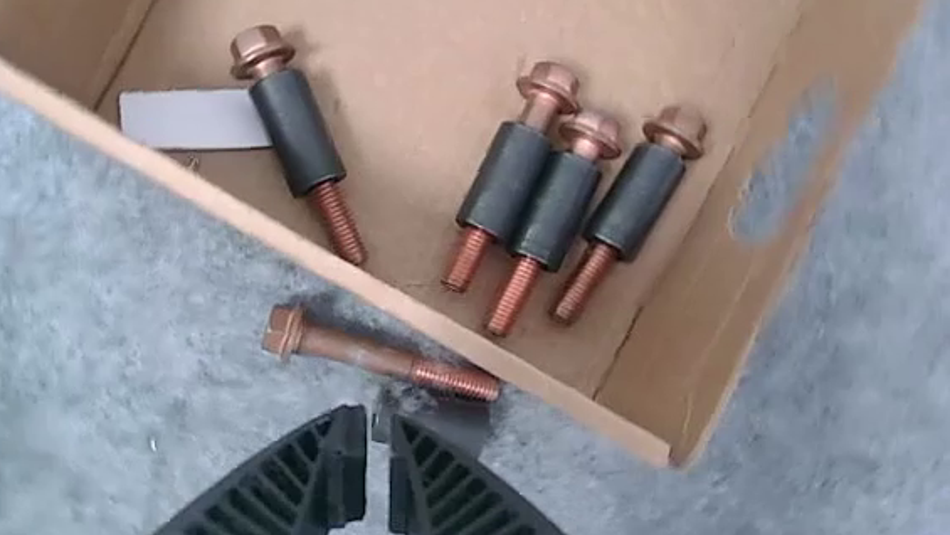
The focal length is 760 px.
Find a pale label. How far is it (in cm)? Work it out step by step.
Pixel: (184, 118)
Edges: (193, 89), (195, 149)
Span in the image = √((195 - 193)² + (149 - 89)²) = 60 px
Real span ≈ 1.9 cm
Distance from the camera = focal length · real span / span in the image = 760 · 1.9 / 60 = 24.1 cm
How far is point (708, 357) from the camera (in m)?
0.198
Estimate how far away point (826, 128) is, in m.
0.205
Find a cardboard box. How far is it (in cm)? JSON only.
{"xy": [429, 2], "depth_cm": 24.2}
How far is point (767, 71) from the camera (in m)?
0.254
